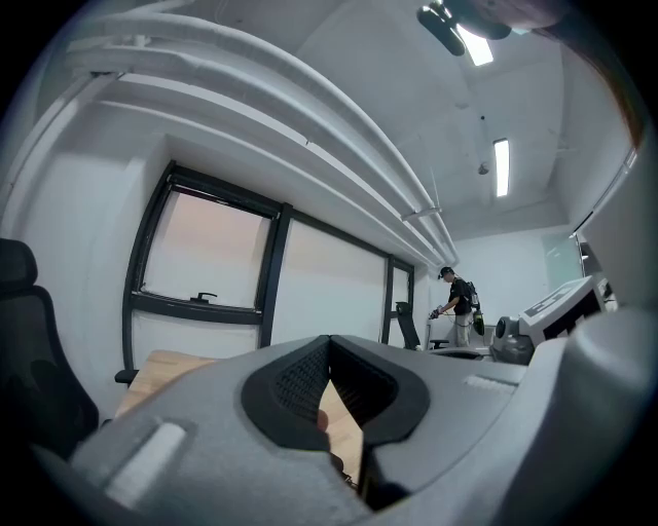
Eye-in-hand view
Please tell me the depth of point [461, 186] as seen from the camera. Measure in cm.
232.5 centimetres

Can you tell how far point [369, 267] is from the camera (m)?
2.005 metres

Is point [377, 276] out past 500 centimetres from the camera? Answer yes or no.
no

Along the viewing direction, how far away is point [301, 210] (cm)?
131.0 centimetres

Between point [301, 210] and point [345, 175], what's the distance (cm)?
47.6 centimetres

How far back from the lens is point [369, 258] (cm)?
202.7 centimetres

